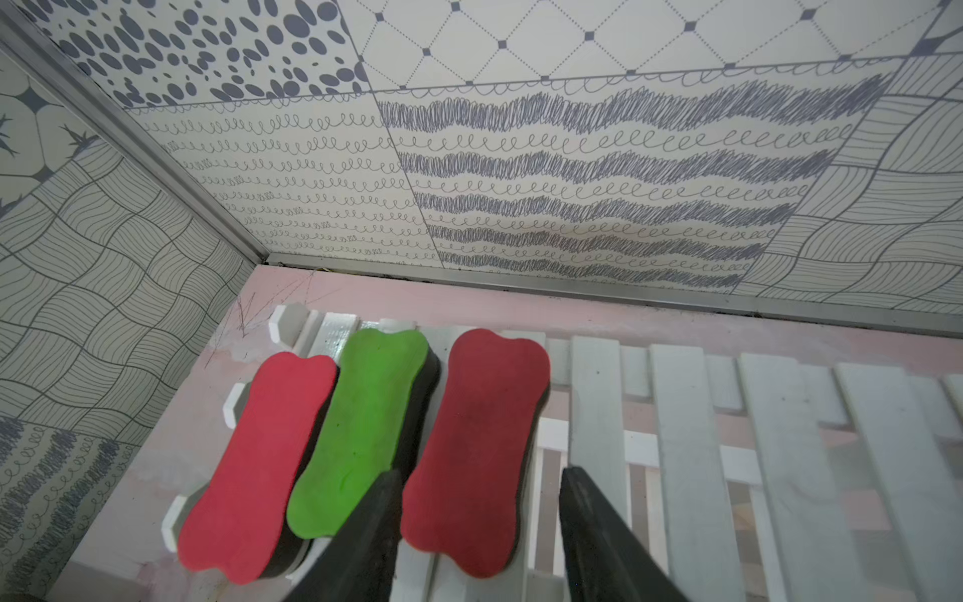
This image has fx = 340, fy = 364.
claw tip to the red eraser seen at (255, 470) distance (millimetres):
84
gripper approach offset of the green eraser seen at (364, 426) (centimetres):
2.5
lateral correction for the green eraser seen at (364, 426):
left
